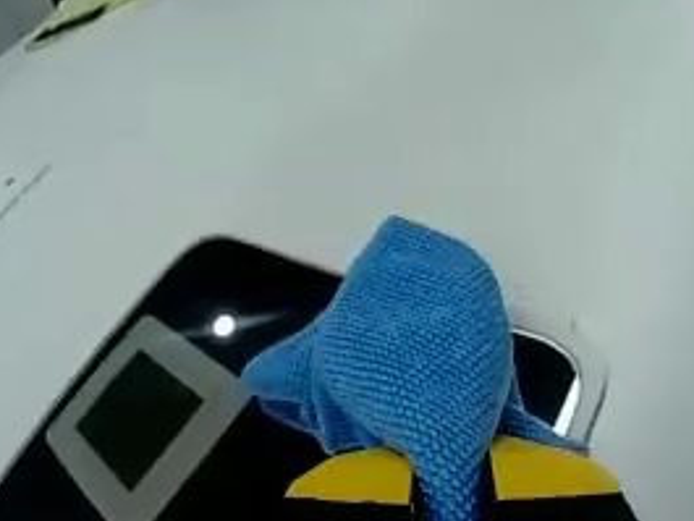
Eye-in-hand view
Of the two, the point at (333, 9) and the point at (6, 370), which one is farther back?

the point at (333, 9)

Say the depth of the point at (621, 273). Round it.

16 cm

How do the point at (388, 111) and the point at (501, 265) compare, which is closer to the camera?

the point at (501, 265)

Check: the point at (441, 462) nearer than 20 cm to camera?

yes

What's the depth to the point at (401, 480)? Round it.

9 cm

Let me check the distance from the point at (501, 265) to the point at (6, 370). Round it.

22 cm

